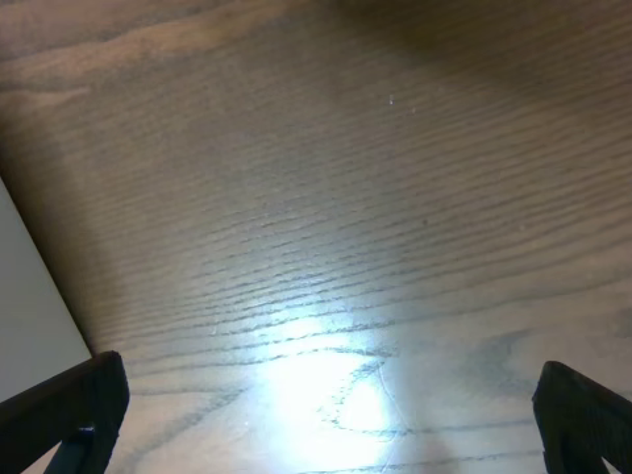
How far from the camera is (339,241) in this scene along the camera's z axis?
22.3 centimetres

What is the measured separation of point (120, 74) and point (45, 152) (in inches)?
2.40

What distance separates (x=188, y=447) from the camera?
263 millimetres

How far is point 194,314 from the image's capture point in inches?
9.54

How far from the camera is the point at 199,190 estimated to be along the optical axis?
0.226 metres

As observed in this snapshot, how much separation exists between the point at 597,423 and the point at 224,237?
188mm

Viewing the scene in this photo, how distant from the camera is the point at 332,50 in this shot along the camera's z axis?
202 millimetres

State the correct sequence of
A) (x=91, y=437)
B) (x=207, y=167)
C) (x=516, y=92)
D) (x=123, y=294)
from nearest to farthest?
1. (x=91, y=437)
2. (x=516, y=92)
3. (x=207, y=167)
4. (x=123, y=294)

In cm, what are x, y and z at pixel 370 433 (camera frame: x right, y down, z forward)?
(3.2, 11.4, 24.6)

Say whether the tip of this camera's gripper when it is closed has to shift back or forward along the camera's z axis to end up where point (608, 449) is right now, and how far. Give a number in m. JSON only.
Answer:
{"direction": "back", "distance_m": 0.025}

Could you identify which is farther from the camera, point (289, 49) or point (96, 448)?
point (289, 49)

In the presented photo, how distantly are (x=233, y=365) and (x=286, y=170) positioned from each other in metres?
0.116

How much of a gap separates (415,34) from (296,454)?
0.239m

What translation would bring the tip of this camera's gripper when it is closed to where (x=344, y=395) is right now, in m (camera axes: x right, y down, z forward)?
(0.014, 0.056, 0.147)

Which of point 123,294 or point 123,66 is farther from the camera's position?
point 123,294

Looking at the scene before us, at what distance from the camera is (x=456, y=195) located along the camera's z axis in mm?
210

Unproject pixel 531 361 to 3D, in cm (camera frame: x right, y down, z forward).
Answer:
(11.5, 6.7, 22.4)

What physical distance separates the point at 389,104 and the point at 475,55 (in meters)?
0.045

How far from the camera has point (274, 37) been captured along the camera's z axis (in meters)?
0.204

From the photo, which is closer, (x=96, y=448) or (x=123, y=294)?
(x=96, y=448)

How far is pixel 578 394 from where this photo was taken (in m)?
0.077

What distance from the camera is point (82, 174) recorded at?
9.13 inches

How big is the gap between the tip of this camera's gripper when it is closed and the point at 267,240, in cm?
13.9

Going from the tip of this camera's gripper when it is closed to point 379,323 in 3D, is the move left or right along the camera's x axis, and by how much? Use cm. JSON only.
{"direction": "right", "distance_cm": 3.2}

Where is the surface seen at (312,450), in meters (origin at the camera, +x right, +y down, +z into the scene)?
(-0.002, 0.127, 0.253)

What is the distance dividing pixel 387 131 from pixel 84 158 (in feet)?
0.524

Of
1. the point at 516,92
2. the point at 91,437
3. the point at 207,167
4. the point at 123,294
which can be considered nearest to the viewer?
the point at 91,437
